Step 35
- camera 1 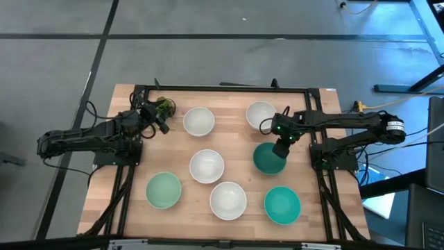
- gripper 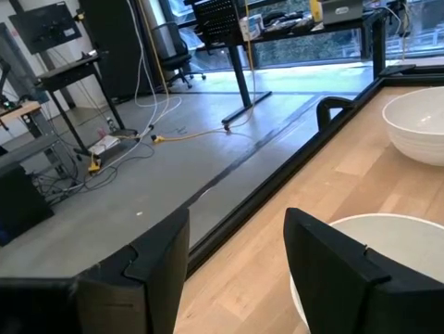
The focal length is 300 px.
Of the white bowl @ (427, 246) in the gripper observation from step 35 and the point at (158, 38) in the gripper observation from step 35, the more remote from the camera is the point at (158, 38) in the gripper observation from step 35.
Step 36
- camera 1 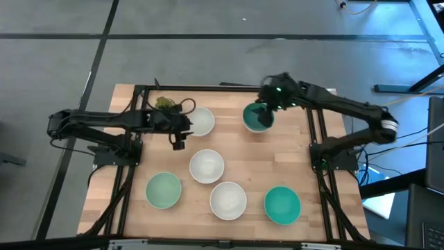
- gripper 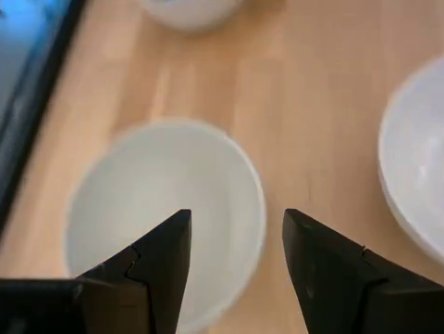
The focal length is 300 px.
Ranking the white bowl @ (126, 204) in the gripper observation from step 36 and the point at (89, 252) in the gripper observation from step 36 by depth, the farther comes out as the white bowl @ (126, 204) in the gripper observation from step 36.
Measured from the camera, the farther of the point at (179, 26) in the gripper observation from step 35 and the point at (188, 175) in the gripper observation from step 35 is the point at (179, 26) in the gripper observation from step 35.
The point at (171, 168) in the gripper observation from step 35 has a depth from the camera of 273 cm.
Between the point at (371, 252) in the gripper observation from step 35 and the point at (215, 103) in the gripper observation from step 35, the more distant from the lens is the point at (215, 103) in the gripper observation from step 35.
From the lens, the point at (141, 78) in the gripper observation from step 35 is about 423 cm away.
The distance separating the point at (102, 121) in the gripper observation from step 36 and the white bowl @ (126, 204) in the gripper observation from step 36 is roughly 13 cm.
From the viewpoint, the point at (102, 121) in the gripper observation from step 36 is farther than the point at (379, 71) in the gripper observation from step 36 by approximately 6 cm.
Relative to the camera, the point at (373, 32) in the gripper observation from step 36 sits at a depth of 30 cm.
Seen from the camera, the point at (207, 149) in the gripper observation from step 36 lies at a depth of 24 cm.
